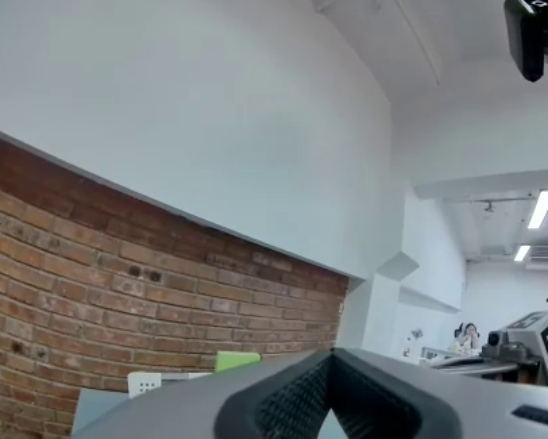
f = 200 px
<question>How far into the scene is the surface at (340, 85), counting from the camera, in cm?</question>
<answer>Maybe 119.7 cm.</answer>
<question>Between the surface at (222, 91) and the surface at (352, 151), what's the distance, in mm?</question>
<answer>Somewhere around 808 mm.</answer>
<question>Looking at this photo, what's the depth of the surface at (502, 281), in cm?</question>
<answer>The camera is 298.9 cm from the surface at (502, 281).</answer>
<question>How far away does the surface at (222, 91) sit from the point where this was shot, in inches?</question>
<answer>29.5 in from the camera.</answer>
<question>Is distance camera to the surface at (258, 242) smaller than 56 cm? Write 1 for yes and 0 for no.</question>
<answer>0</answer>
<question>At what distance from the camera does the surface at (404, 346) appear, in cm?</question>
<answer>147.0 cm from the camera.</answer>
